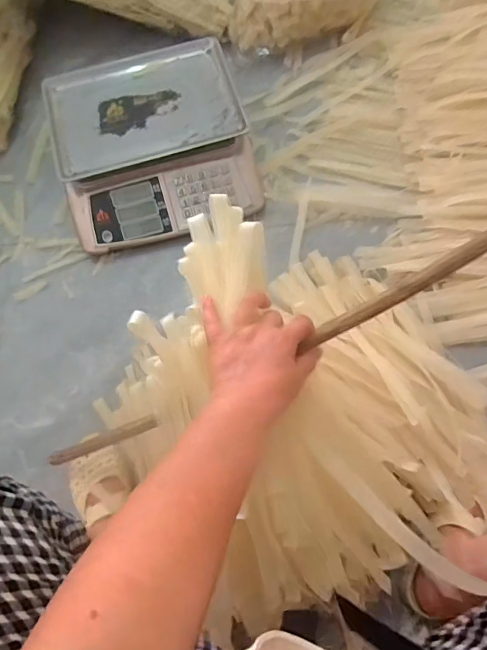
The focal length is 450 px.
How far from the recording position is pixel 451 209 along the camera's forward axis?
2.505ft

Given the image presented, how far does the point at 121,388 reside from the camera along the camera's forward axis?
0.679m

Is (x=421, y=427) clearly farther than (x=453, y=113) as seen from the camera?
No

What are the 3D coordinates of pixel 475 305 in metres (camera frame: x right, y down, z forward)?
(0.385, -0.032, 0.749)

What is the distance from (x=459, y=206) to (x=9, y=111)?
88.7 centimetres

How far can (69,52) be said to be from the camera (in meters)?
1.037

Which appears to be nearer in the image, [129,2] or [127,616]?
[127,616]

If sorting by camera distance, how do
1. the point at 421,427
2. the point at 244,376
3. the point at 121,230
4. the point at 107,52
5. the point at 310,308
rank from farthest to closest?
the point at 107,52 > the point at 121,230 > the point at 310,308 > the point at 421,427 > the point at 244,376

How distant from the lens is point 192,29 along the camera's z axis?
0.977m

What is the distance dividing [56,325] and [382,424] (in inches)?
22.22

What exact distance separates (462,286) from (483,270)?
0.135 ft

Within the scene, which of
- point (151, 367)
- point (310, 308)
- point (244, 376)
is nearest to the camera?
point (244, 376)

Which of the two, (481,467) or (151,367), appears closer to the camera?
(151,367)

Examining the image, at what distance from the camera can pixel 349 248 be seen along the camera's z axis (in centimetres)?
83.5

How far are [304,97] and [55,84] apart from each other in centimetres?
48.4

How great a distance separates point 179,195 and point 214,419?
1.797 feet

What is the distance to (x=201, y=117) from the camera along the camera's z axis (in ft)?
2.645

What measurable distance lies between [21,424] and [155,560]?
550 mm

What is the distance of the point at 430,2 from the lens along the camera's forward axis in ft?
3.251

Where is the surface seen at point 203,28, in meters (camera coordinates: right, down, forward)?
(-0.087, -0.637, 0.972)

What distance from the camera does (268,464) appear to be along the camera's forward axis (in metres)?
0.415

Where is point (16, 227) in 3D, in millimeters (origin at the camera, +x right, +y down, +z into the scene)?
(-436, -186, 869)

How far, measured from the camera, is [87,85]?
2.782 feet
